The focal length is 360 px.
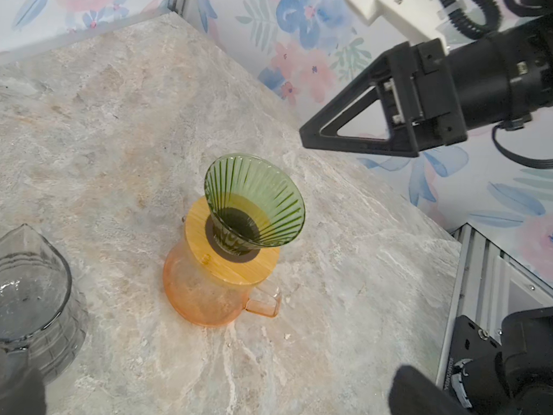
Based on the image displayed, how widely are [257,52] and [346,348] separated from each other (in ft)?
1.836

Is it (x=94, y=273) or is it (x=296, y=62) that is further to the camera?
(x=296, y=62)

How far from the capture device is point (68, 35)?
544 millimetres

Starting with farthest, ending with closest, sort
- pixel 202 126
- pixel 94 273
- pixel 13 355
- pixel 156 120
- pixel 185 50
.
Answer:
pixel 185 50, pixel 202 126, pixel 156 120, pixel 94 273, pixel 13 355

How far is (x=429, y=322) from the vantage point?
1.860ft

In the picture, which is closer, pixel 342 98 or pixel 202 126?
pixel 342 98

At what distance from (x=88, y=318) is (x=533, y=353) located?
455 millimetres

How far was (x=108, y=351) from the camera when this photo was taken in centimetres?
34.6

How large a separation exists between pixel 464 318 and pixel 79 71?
0.678 m

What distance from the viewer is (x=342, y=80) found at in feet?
2.319

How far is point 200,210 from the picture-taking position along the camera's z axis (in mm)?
362

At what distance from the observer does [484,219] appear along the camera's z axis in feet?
2.403

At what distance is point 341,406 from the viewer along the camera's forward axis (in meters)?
0.435

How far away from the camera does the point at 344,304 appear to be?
51.3 centimetres

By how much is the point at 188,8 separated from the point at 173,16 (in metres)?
0.080

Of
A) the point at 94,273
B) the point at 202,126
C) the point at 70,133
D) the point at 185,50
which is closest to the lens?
the point at 94,273

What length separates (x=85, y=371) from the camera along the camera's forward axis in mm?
328

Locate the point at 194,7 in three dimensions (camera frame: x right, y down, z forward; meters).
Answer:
(-0.187, -0.421, 0.764)

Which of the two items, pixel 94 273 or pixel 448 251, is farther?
pixel 448 251

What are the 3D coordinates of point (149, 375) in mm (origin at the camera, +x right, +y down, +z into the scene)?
(-127, 154, 355)

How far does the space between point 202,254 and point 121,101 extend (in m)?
0.317

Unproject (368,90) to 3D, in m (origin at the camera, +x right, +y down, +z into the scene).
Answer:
(0.064, -0.080, 0.271)

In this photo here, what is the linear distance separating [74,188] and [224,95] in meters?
0.321
